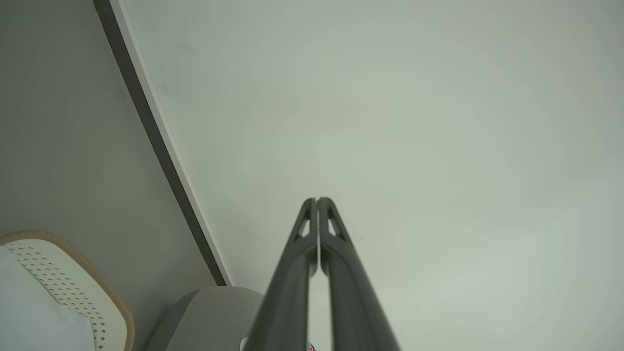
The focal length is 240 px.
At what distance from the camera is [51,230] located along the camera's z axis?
41.0cm

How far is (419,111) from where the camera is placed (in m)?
0.60

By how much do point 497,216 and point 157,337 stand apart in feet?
3.43

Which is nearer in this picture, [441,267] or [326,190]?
[326,190]

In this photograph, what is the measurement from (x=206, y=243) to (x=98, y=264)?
365 mm

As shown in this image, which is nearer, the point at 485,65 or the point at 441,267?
the point at 485,65

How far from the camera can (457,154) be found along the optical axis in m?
0.65

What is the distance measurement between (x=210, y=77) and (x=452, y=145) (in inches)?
25.56

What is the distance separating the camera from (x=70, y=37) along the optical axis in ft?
1.48

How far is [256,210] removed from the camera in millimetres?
774

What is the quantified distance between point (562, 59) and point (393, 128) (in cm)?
40.7

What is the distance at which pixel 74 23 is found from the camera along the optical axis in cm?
45.6

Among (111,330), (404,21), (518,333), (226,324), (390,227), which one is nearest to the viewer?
(111,330)

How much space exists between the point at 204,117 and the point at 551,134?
918mm

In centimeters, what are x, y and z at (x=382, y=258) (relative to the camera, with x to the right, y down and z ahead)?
(25.0, 26.1, 85.0)

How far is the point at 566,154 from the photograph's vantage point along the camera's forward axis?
62.1 cm

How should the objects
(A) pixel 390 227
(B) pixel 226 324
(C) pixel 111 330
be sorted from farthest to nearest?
(A) pixel 390 227 → (B) pixel 226 324 → (C) pixel 111 330

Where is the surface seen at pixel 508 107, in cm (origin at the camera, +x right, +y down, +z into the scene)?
(48.6, -19.4, 57.6)

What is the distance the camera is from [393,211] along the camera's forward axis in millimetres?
751

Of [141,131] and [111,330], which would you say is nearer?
[111,330]

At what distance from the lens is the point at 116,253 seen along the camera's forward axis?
54.2cm

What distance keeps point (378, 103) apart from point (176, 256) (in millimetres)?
755

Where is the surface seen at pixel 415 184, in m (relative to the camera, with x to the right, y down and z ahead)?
(0.301, -0.003, 0.699)
